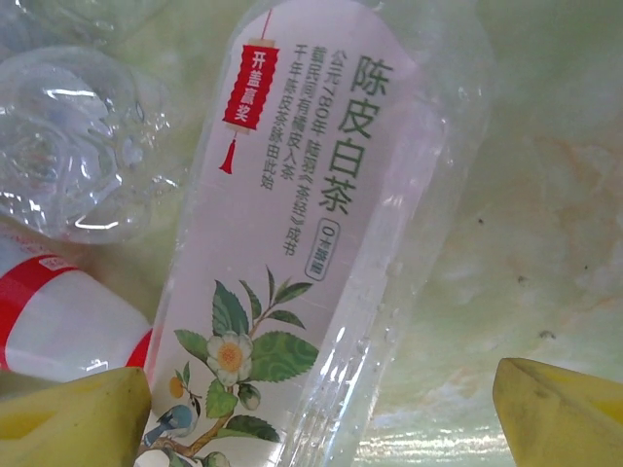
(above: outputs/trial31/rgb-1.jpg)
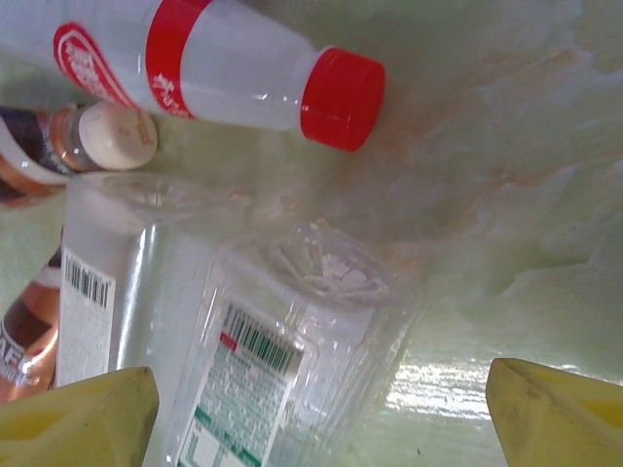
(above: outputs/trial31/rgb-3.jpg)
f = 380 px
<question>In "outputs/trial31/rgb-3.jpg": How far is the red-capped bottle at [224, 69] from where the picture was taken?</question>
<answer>About 12.2 centimeters.</answer>
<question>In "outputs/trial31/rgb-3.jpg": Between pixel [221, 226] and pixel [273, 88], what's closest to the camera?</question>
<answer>Pixel [273, 88] is nearer.</answer>
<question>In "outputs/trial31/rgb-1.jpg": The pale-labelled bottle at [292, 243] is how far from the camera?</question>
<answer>Its depth is about 7.8 centimeters.</answer>
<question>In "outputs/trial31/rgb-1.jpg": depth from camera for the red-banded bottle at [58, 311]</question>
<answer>Around 13.9 centimeters.</answer>
